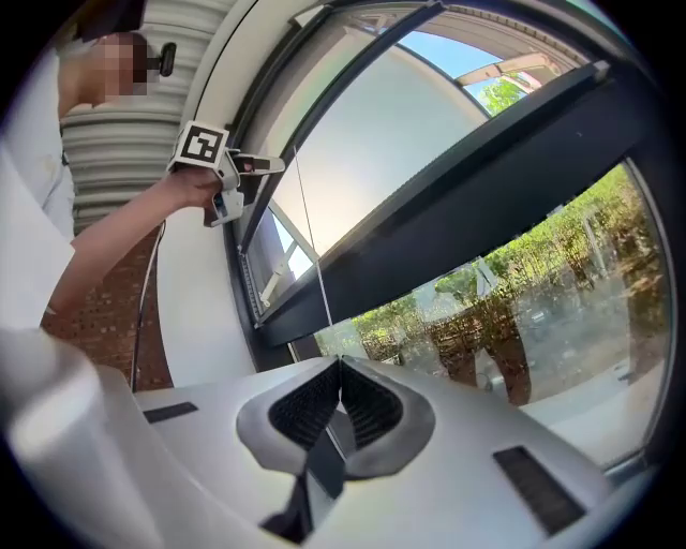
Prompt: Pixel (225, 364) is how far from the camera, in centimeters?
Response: 38.3 centimeters from the camera.

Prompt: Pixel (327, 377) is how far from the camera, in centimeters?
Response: 8.9 centimeters from the camera.

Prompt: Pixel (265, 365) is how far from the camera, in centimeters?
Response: 42.8 centimeters from the camera.

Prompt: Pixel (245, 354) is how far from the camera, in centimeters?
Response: 43.5 centimeters from the camera.

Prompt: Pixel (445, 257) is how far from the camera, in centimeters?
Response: 13.8 centimeters from the camera.

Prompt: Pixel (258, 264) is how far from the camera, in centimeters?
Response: 53.7 centimeters from the camera.

